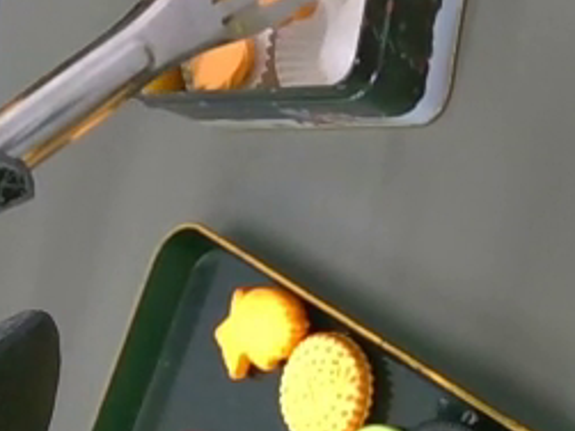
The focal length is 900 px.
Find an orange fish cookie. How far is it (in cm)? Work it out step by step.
Position in the image: (266, 324)
Endpoints: (251, 290), (273, 367)
Apparent size = sqrt((273 - 251)**2 + (367 - 290)**2) = 80 px
True size ~ 3.6 cm
Distance from the camera = focal length * true size / apparent size = 900 * 3.6 / 80 = 40.5 cm
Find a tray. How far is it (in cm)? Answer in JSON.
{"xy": [170, 388], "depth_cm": 46.7}
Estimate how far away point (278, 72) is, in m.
0.42
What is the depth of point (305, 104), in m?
0.38
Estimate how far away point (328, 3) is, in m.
0.41
